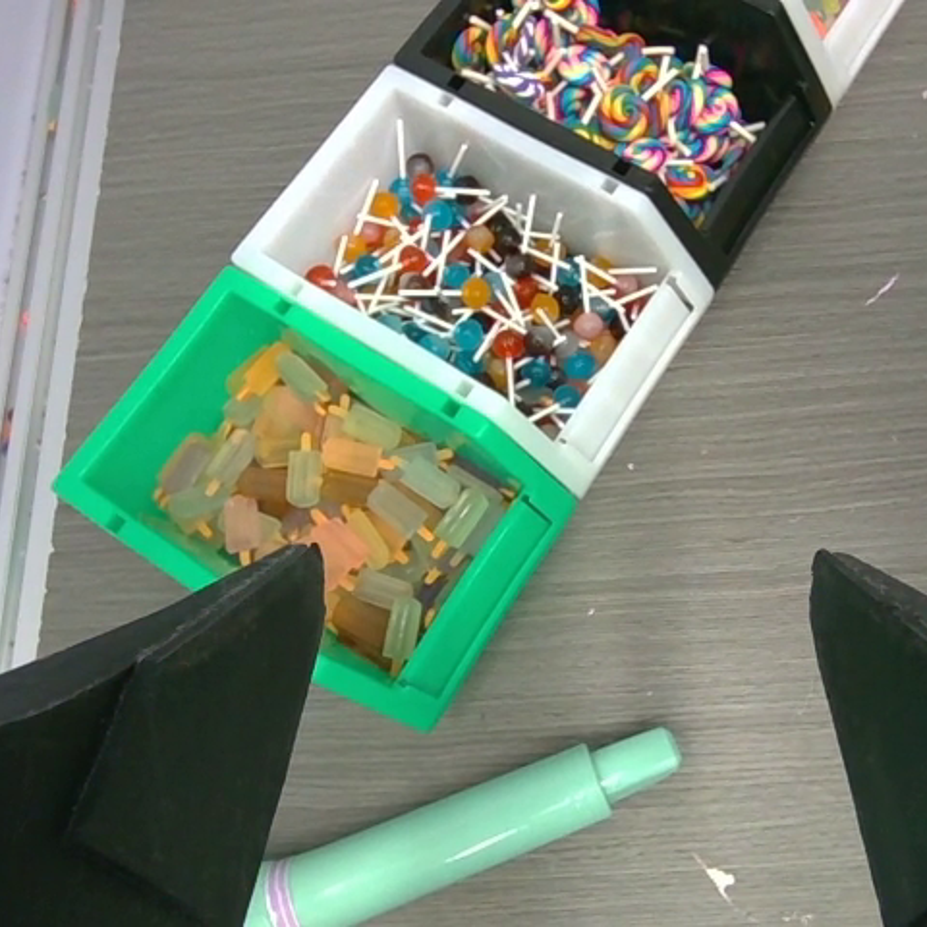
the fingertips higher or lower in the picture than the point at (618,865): higher
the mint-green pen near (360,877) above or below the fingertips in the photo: below
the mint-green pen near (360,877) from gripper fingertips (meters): 0.249
